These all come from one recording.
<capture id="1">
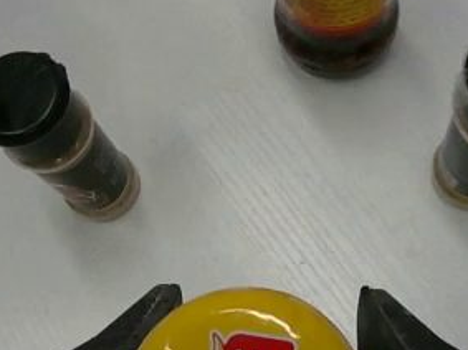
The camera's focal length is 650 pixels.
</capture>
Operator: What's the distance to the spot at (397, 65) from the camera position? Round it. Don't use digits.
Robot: thirty-five centimetres
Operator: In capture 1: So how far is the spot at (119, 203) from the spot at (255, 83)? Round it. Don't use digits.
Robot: ten centimetres
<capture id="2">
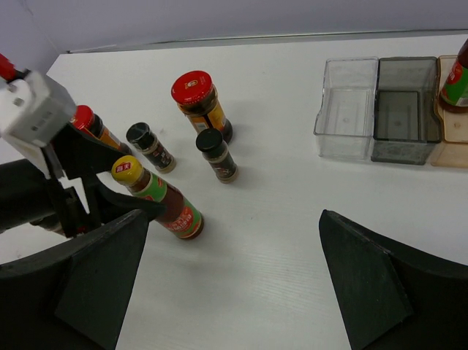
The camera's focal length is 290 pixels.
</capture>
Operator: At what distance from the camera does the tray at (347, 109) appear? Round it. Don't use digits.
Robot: fifty centimetres
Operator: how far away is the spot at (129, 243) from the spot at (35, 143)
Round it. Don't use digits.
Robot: fourteen centimetres
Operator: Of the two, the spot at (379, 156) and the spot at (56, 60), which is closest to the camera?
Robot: the spot at (379, 156)
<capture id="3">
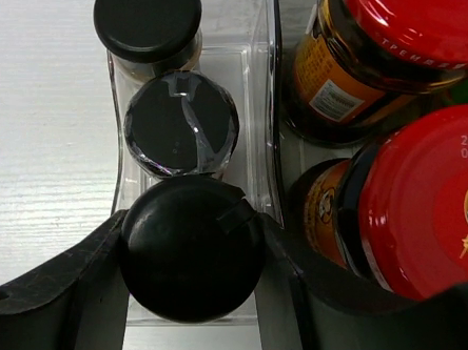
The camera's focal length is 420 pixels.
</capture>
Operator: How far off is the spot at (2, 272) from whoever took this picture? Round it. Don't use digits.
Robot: twenty-three centimetres
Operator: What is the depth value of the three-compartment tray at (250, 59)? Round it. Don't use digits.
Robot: twenty-six centimetres
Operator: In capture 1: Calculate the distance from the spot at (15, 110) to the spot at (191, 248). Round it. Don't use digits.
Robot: twelve centimetres
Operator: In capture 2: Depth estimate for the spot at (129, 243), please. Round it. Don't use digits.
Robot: twelve centimetres
